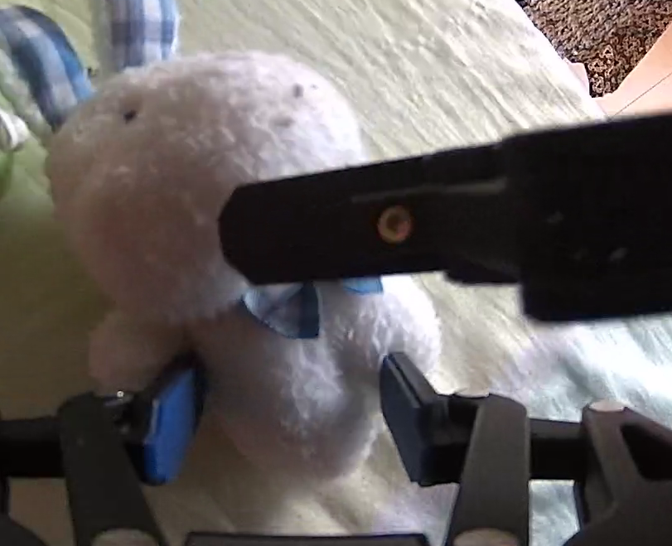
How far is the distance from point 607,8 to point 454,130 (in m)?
0.702

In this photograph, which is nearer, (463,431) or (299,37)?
(463,431)

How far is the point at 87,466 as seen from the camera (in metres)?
0.080

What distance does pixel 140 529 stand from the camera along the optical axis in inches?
2.65

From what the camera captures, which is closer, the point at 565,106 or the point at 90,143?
the point at 90,143

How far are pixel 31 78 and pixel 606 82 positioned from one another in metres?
1.323

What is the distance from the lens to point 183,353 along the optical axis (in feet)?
0.477

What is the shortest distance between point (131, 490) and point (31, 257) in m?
0.121

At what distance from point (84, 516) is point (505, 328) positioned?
183 mm

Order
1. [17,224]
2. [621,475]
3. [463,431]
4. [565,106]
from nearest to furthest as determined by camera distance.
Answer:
[621,475] → [463,431] → [17,224] → [565,106]

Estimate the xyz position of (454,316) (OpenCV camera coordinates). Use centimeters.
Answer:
(4.2, 1.6, 21.9)

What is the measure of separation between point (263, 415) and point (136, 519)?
7.8 centimetres

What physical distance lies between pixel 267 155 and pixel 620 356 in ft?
0.619

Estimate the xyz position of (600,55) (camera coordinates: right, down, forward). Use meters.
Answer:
(0.528, -0.417, 1.087)

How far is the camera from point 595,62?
1110 millimetres

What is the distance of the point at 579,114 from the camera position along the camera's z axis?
284mm

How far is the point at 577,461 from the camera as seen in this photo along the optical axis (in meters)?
0.094

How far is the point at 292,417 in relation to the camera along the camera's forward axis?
0.480ft

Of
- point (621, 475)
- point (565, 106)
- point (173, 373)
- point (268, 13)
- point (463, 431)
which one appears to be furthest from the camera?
point (565, 106)

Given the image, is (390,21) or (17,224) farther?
(390,21)

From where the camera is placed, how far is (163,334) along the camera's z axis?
0.145m

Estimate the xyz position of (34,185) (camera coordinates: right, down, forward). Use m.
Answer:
(-0.096, -0.027, 0.179)

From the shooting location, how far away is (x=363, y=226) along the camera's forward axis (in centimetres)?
9.2
